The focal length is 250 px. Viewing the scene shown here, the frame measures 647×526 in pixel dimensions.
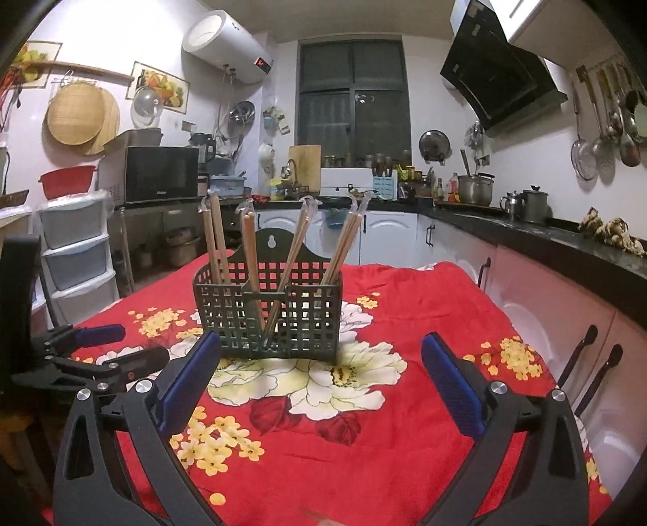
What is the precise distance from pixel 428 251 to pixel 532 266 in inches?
39.95

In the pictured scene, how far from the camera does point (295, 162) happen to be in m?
2.242

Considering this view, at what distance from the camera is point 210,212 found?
308 millimetres

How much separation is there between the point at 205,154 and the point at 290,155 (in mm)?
1087

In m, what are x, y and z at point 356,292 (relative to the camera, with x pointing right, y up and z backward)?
(0.073, -0.056, -0.512)

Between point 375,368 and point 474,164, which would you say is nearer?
point 375,368

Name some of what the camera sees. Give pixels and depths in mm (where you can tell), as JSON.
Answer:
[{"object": "microwave", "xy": [158, 174], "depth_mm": 903}, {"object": "black kitchen counter", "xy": [566, 239]}]

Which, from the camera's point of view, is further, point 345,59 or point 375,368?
point 345,59

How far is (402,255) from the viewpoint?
1734 millimetres

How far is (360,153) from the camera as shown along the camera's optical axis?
2237 millimetres

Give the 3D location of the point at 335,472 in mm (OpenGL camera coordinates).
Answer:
(11, -165, -147)

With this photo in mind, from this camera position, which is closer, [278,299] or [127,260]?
[278,299]

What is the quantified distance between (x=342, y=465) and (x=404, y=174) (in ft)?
7.218

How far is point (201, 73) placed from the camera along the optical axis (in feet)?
4.563

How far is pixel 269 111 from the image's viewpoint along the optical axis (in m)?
2.035

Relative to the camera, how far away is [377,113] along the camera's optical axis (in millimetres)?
2100

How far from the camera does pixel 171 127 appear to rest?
130.8 cm

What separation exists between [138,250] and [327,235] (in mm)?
1298
